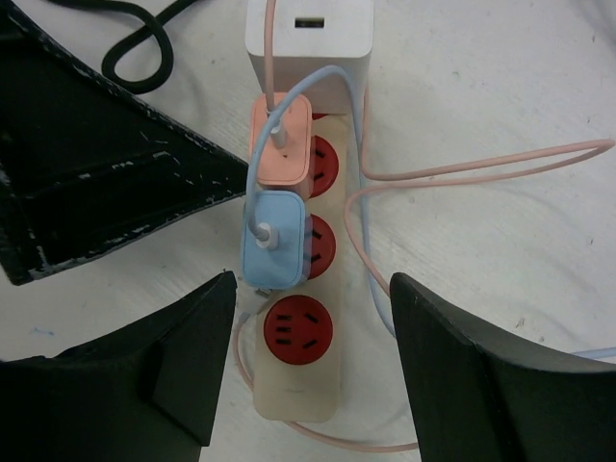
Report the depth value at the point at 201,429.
It's roughly 11.0 cm from the lens.
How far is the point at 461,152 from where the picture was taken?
Looks like 23.4 cm.
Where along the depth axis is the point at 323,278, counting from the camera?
Somewhere near 20.2 cm.
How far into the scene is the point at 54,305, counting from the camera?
24.0 cm or so.
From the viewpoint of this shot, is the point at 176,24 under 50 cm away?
yes
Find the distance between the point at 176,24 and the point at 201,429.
Looks like 25.4 cm.
